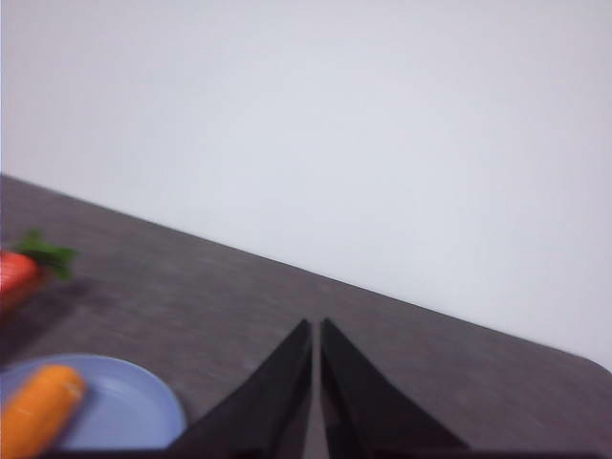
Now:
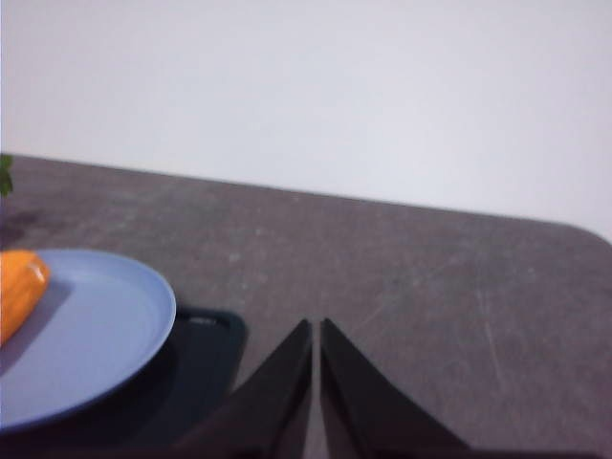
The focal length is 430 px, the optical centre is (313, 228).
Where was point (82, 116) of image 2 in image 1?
[145, 178]
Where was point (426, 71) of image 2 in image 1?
[474, 192]
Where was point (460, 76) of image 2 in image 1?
[508, 201]
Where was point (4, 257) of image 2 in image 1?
[48, 375]
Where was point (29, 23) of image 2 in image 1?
[110, 91]
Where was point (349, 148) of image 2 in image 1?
[387, 248]
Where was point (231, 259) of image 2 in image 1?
[252, 368]
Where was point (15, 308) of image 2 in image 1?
[50, 433]
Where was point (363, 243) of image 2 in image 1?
[383, 360]
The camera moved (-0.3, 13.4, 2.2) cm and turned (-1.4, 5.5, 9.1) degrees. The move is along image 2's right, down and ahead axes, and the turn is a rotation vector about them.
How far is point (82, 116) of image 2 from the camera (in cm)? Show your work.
Same point in image 1: (145, 178)
Lens distortion: small
With the camera's turn undone = (145, 178) rotated by (1.4, -5.5, -9.1) degrees = (88, 197)
Shift in y = 197 - 116 = 81 px
Pixels from centre = 197 - 228 = -31 px
Depth = (focal length * move down - pixels from centre * move ahead) / shift = (430 * 13.4 - (-31) * 2.2) / 81 = (5762 - (-68.2)) / 81 = 5830.2 / 81 = 72.0 cm
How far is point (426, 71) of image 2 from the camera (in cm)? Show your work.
Same point in image 1: (474, 192)
Lens distortion: small
With the camera's turn undone = (474, 192) rotated by (1.4, -5.5, -9.1) degrees = (421, 162)
Shift in y = 162 - 71 = 91 px
Pixels from centre = 162 - 228 = -66 px
Depth = (focal length * move down - pixels from centre * move ahead) / shift = (430 * 13.4 - (-66) * 2.2) / 91 = (5762 - (-145.2)) / 91 = 5907.2 / 91 = 64.9 cm
